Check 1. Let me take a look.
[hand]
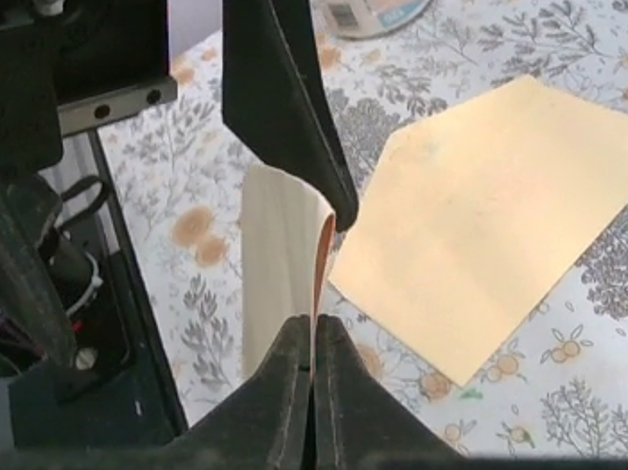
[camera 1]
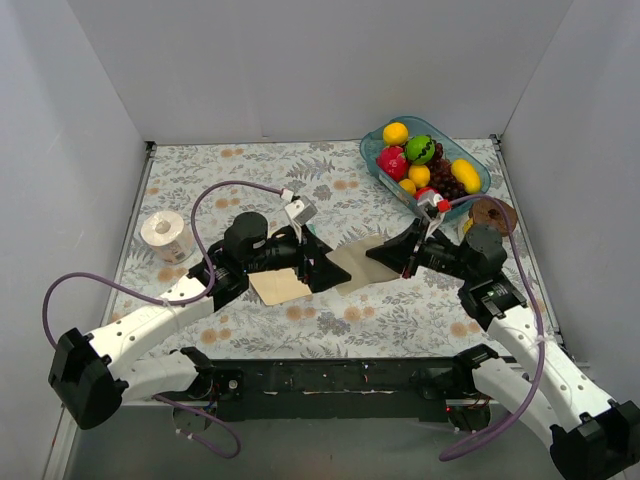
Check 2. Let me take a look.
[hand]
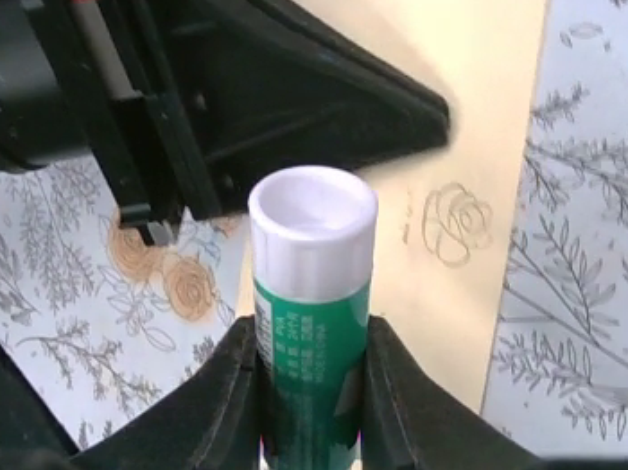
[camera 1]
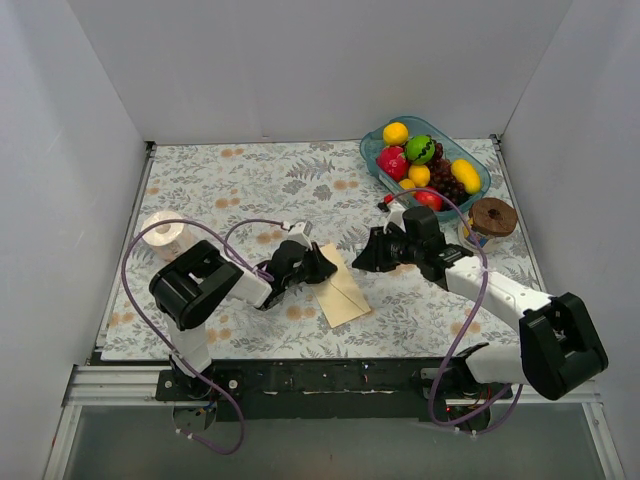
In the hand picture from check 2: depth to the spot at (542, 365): 22.3 cm.
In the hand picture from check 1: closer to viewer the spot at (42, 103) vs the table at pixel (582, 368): The spot at (42, 103).
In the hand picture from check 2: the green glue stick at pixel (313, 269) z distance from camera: 10.3 cm.
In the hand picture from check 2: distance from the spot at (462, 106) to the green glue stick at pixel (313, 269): 15.1 cm.
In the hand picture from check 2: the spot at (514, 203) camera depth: 22.7 cm.
